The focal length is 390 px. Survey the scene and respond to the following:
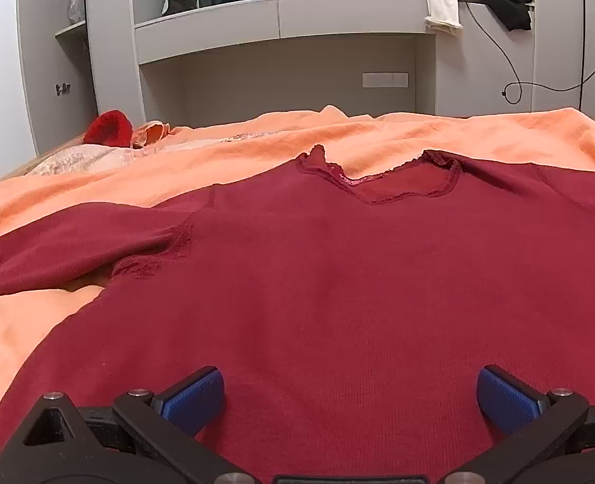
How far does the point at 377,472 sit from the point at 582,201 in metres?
0.309

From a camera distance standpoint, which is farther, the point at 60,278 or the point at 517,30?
the point at 517,30

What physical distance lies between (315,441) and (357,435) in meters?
0.017

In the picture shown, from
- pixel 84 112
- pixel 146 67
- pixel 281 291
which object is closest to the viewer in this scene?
pixel 281 291

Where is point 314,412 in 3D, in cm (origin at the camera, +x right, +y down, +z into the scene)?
(0.6, 7.1, 15.5)

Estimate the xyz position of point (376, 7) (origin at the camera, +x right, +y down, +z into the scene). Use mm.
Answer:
(295, -1015, 1454)

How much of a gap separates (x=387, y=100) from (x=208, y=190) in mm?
1942

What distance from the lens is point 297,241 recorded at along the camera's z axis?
27.5 centimetres

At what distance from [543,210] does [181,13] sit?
1788 millimetres

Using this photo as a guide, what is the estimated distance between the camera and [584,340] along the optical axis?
154mm

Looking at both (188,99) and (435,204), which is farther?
(188,99)

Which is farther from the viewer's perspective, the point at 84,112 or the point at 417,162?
the point at 84,112

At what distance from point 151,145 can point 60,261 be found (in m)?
0.946

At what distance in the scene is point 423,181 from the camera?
14.44 inches

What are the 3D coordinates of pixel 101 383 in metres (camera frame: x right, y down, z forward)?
(-0.092, 0.061, 0.157)

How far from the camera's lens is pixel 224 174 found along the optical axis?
45.9 centimetres

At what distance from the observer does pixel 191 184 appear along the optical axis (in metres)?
0.439

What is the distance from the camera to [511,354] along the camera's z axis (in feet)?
0.525

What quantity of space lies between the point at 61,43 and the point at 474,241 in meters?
2.282

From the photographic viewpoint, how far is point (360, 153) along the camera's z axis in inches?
17.69

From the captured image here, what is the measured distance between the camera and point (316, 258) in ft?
0.839

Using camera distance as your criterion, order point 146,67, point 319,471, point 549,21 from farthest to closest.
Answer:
1. point 146,67
2. point 549,21
3. point 319,471

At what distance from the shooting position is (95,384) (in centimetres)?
15.5
